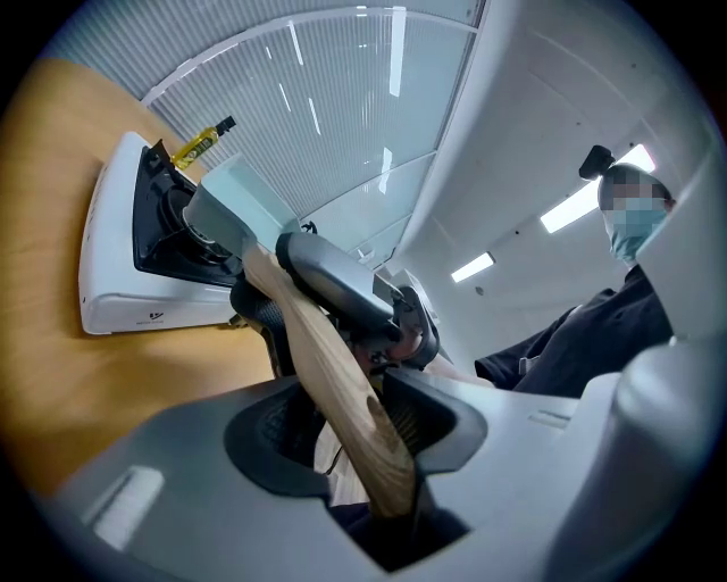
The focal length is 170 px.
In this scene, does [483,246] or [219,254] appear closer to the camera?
[219,254]

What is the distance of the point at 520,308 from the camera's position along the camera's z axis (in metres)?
2.55

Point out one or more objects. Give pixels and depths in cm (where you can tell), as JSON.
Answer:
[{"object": "handle", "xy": [332, 376], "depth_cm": 6.5}, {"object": "pan", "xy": [236, 201]}]

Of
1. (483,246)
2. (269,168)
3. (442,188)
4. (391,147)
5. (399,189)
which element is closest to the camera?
(269,168)

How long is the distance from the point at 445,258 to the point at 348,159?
309.9cm

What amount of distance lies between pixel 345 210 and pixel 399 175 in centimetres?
59.7

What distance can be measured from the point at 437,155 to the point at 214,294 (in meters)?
1.96

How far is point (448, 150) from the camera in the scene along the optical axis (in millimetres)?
1336

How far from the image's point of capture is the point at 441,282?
12.817 ft

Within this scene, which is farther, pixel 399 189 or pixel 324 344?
pixel 399 189

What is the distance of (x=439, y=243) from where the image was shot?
3346mm

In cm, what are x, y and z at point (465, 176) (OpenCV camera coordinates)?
(155.4, -173.2, 212.3)

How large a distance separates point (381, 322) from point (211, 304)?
184mm

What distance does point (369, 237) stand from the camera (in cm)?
235.6

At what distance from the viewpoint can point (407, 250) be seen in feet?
13.89

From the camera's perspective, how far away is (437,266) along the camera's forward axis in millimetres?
3727

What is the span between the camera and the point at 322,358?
0.07 m

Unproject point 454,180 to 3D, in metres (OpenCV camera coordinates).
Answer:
(1.337, -1.608, 2.092)
